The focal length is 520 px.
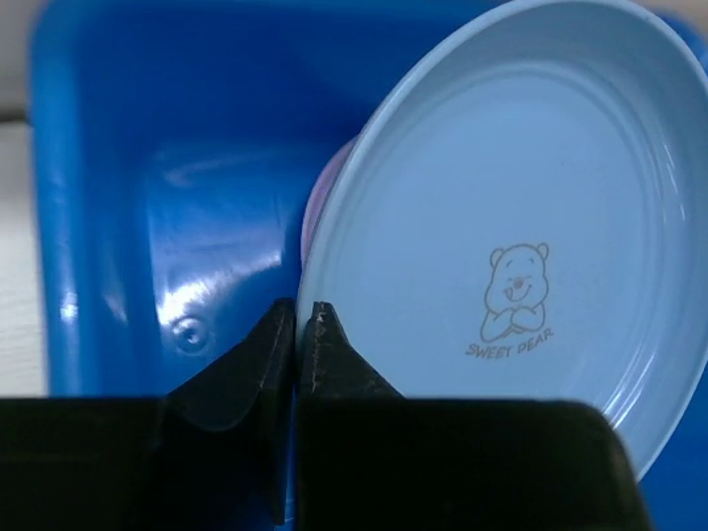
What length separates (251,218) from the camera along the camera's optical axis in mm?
339

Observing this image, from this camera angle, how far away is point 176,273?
315 millimetres

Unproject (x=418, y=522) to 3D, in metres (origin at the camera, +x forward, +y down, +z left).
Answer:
(0.031, 0.015, -0.004)

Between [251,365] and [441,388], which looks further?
[441,388]

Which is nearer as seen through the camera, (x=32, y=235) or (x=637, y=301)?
(x=637, y=301)

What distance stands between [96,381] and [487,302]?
0.497 feet

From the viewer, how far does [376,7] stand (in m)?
0.259

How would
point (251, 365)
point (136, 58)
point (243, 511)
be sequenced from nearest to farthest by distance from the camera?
1. point (243, 511)
2. point (251, 365)
3. point (136, 58)

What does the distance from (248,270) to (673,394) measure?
0.234m

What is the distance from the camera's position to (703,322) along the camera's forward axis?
0.723ft

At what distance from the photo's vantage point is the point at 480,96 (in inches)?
6.33

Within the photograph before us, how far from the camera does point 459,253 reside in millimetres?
179

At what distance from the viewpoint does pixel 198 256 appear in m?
0.322

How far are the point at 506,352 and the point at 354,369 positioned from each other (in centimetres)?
12.4

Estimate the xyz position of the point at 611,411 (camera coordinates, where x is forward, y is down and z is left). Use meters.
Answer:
(0.226, 0.062, -0.109)

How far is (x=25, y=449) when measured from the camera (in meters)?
0.032

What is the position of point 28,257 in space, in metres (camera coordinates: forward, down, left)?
(0.291, -0.005, 0.191)

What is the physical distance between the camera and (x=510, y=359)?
20.4 cm

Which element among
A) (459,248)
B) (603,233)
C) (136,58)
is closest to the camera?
(459,248)

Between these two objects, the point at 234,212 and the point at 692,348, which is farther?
the point at 234,212

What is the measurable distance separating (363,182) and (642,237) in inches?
5.15

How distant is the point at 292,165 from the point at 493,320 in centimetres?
20.8

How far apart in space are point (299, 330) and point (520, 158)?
9.7 cm
